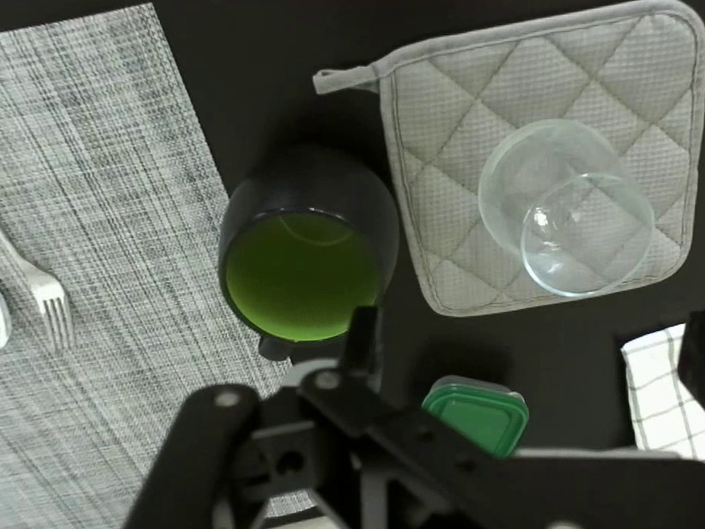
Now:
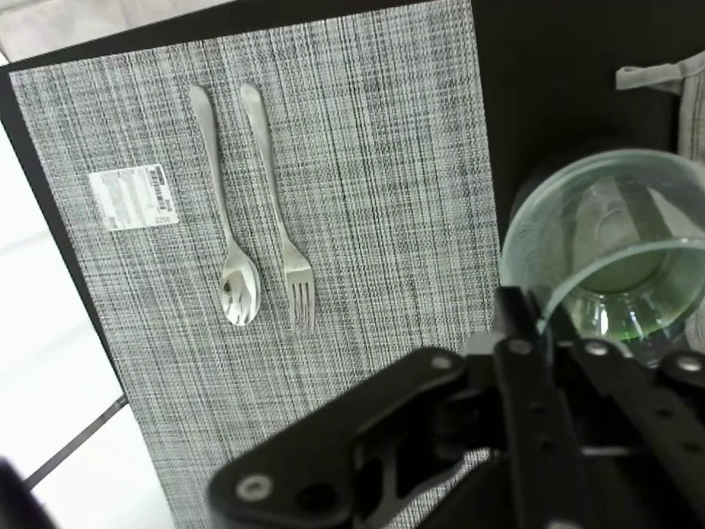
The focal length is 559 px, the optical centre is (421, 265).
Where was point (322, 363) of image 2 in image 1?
[99, 369]
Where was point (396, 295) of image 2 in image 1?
[156, 298]
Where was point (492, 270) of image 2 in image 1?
hidden
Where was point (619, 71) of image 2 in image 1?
[316, 75]
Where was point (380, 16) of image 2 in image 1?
[55, 29]
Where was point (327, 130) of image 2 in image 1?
[35, 147]
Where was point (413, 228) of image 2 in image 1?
[156, 235]
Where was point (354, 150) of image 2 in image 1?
[71, 165]
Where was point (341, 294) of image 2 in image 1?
[100, 304]
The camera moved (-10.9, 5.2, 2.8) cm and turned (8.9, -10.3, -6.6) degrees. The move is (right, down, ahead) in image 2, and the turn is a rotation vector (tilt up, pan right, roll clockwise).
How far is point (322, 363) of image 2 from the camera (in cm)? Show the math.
Match in image 1: (99, 369)
Lens distortion: small
Without the rotation = (99, 369) rotated by (-8.9, 10.3, 6.6) degrees = (199, 418)
Shift in x = 199 - 322 = -123 px
Pixels from centre = 199 - 421 = -222 px
Depth = (focal length * move right - pixels from centre * move ahead) / shift = (559 * (-10.9) - (-222) * 2.8) / (-123) = (-6093.1 - (-621.6)) / (-123) = -5471.5 / (-123) = 44.5 cm
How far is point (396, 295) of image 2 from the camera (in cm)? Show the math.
Match in image 1: (156, 298)
Lens distortion: small
Without the rotation = (156, 298) rotated by (-8.9, 10.3, 6.6) degrees = (260, 358)
Shift in x = 260 - 396 = -136 px
Pixels from centre = 260 - 421 = -161 px
Depth = (focal length * move right - pixels from centre * move ahead) / shift = (559 * (-10.9) - (-161) * 2.8) / (-136) = (-6093.1 - (-450.8)) / (-136) = -5642.3 / (-136) = 41.5 cm
